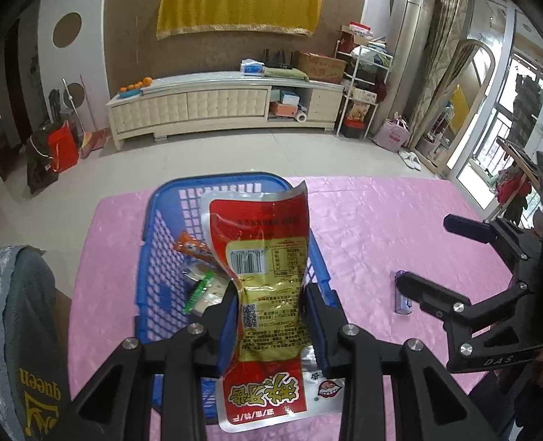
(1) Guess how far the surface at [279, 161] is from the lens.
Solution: 126.9 centimetres
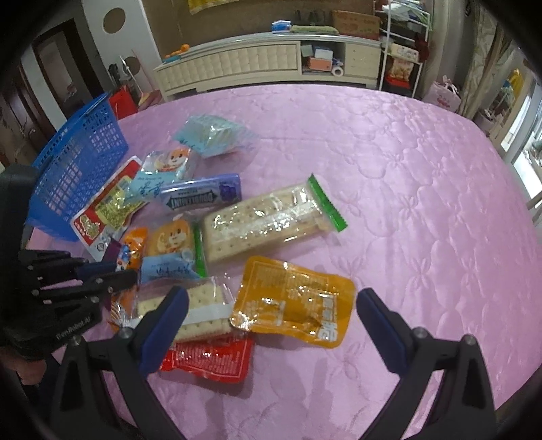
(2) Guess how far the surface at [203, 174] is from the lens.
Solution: 23.4 centimetres
